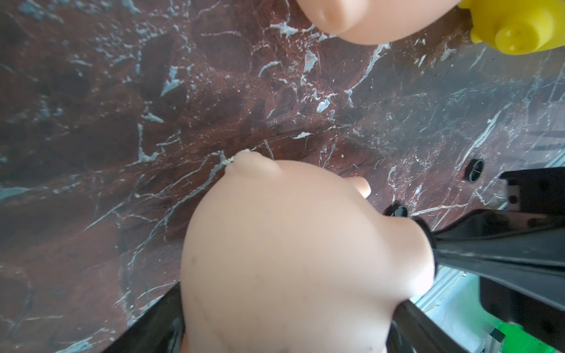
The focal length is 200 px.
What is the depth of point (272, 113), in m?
0.143
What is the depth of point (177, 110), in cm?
11.8
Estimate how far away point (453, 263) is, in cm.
11.0
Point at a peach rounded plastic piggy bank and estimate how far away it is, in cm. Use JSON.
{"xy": [356, 256], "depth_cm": 6.9}
